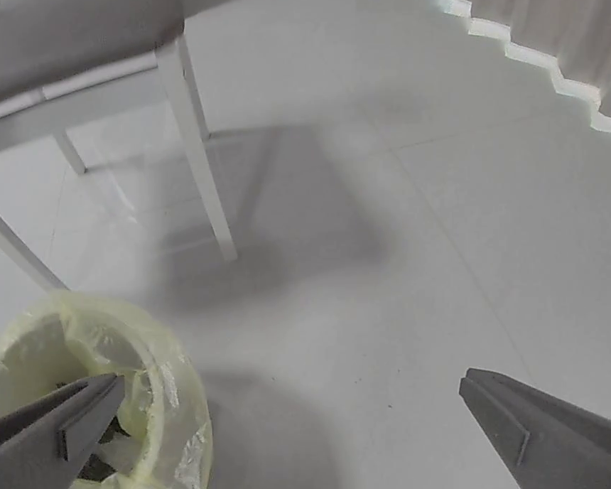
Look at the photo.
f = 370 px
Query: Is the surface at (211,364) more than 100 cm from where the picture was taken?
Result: no
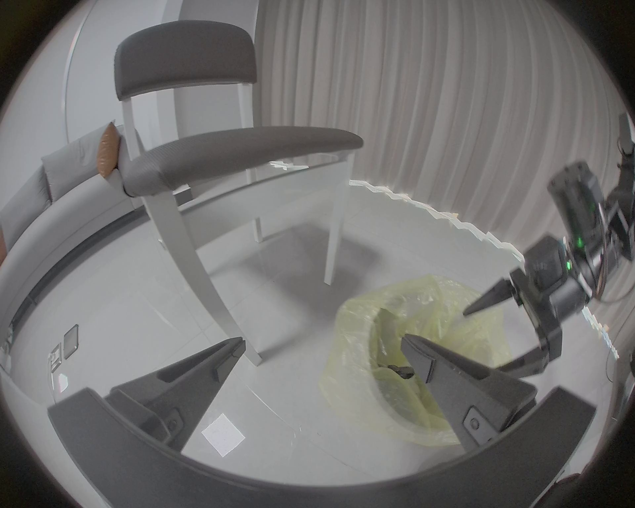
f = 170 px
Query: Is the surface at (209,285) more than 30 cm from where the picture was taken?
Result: no
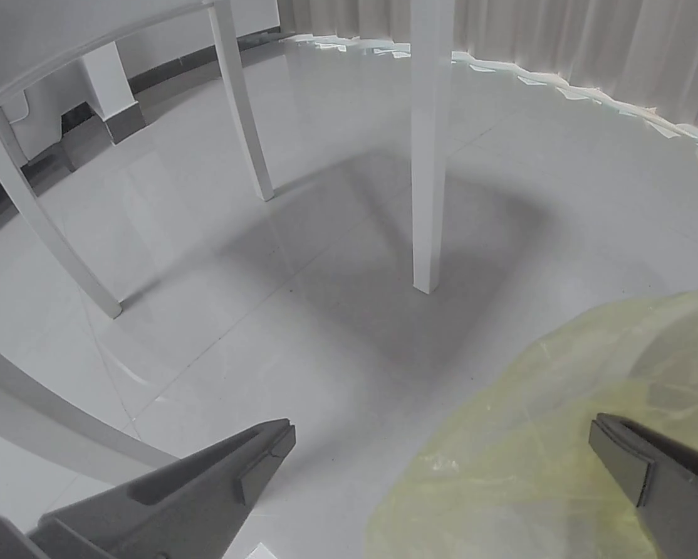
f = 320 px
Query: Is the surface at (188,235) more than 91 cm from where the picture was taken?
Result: no
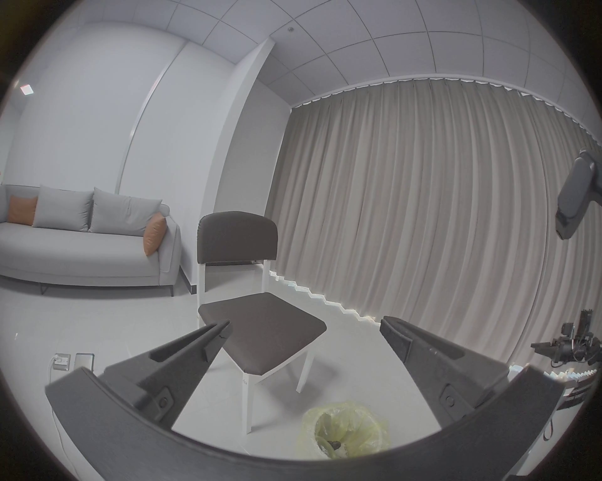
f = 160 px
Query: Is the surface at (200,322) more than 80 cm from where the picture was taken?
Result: no
